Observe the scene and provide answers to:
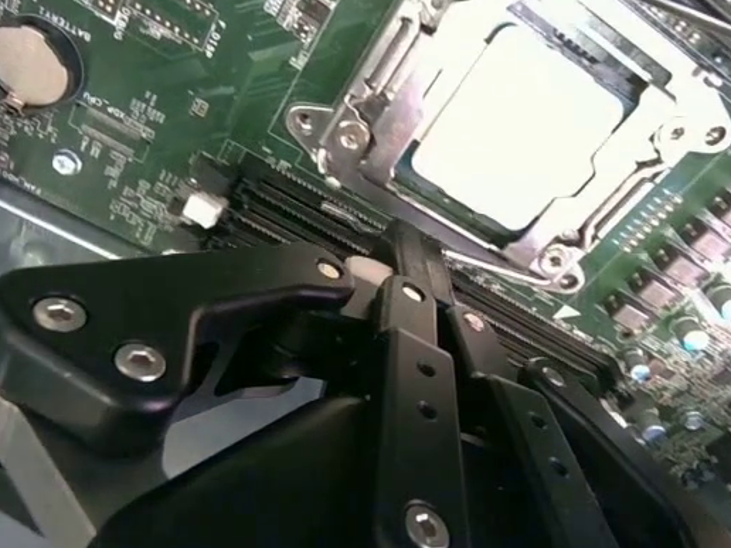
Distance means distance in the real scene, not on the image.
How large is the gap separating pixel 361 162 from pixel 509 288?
6.5 centimetres

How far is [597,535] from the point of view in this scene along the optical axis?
72 mm

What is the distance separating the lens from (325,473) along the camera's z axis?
72 millimetres

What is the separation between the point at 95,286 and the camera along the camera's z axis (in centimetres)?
7.9

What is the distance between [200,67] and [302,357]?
0.086 metres

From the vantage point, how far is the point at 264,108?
152mm

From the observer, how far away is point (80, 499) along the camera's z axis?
62 millimetres

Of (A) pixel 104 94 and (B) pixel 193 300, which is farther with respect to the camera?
(A) pixel 104 94

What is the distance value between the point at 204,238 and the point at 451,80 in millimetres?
79

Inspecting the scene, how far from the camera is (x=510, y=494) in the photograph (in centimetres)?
8.1

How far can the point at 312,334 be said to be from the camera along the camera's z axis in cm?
10.7

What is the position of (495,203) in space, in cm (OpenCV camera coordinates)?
(3.6, -2.0, 15.6)

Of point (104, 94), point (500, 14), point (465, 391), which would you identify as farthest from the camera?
point (104, 94)

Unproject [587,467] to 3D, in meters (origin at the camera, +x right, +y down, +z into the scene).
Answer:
(0.041, 0.036, 0.102)

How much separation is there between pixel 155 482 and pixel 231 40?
11.4 centimetres

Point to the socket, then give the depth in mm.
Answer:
(519, 126), 144 mm

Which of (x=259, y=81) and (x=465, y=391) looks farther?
(x=259, y=81)

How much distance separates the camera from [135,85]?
0.150 meters
